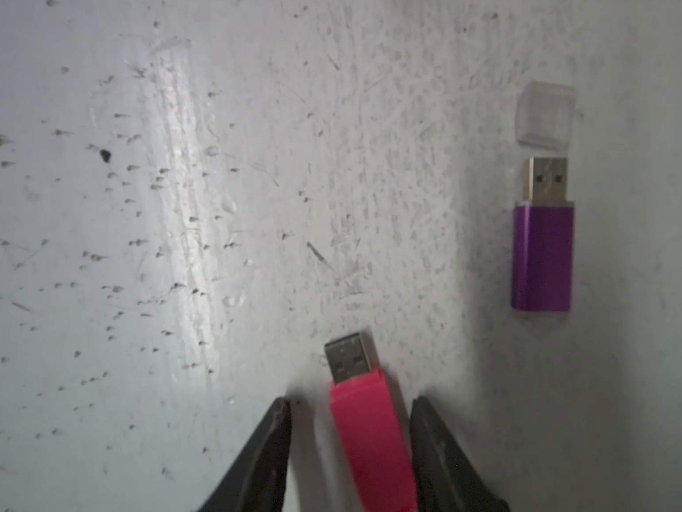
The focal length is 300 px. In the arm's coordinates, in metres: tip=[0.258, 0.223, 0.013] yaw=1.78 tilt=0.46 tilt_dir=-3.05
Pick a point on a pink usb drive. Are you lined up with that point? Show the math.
Pink usb drive: at (366, 422)
Where the gripper would land: (353, 414)
Error right in the picture ≈ 0.004 m
Error up in the picture ≈ 0.000 m
Picture right, in the arm's axes = (cos(yaw), sin(yaw)) = (cos(1.78), sin(1.78)) = (-0.208, 0.978)
Picture up, in the arm's axes = (-sin(yaw), cos(yaw)) = (-0.978, -0.208)
Move = error right × picture right + error up × picture up = 0.004 × (-0.208, 0.978) + 0.000 × (-0.978, -0.208) = (-0.001, 0.004) m
Target = tip + move = (0.258, 0.223) + (-0.001, 0.004) = (0.257, 0.227) m
Distance to move = √((-0.001)² + 0.004²) = 0.004 m
Lined up (within 0.02 m)? 0.004 < 0.02, so yes
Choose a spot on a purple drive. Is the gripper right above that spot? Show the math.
Purple drive: at (542, 256)
Where the gripper would land: (353, 414)
Error right in the picture ≈ 0.058 m
Error up in the picture ≈ 0.048 m
Picture right, in the arm's axes = (cos(yaw), sin(yaw)) = (cos(1.78), sin(1.78)) = (-0.208, 0.978)
Picture up, in the arm's axes = (-sin(yaw), cos(yaw)) = (-0.978, -0.208)
Move = error right × picture right + error up × picture up = 0.058 × (-0.208, 0.978) + 0.048 × (-0.978, -0.208) = (-0.059, 0.047) m
Target = tip + move = (0.258, 0.223) + (-0.059, 0.047) = (0.199, 0.270) m
Distance to move = √((-0.059)² + 0.047²) = 0.075 m
Lined up (within 0.02 m)? 0.075 ≥ 0.02, so no
